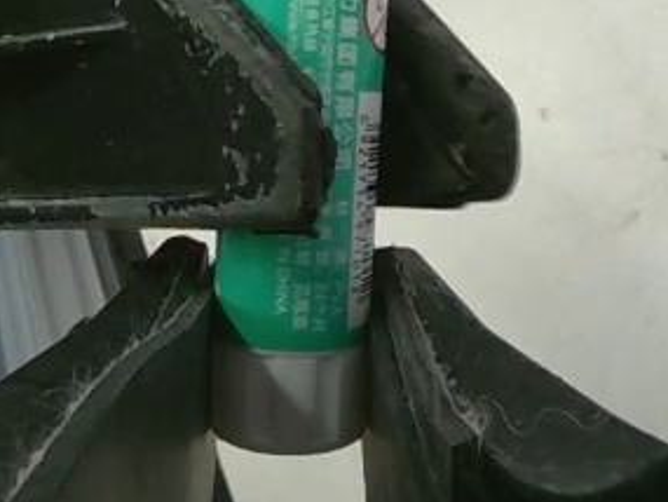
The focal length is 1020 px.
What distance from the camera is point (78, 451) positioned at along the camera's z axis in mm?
73

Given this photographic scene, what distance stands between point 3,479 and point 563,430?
0.041m

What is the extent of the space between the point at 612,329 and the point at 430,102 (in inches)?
13.37

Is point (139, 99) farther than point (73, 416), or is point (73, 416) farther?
point (139, 99)

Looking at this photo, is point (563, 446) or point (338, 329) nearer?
point (563, 446)

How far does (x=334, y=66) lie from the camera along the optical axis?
0.113 meters

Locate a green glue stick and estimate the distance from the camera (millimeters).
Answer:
[341,64], 113 millimeters

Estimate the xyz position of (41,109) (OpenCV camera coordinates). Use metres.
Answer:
(-0.040, -0.020, 0.137)

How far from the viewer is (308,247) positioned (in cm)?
11.4

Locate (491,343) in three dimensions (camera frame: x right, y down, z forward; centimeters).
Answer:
(1.5, 0.9, 10.3)

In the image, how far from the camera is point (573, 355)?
0.447 meters

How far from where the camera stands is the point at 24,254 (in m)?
0.734

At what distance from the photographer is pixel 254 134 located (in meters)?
0.107

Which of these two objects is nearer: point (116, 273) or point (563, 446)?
point (563, 446)

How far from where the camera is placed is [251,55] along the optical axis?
0.107 meters

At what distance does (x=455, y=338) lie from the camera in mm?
104

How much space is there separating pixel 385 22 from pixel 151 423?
0.060m
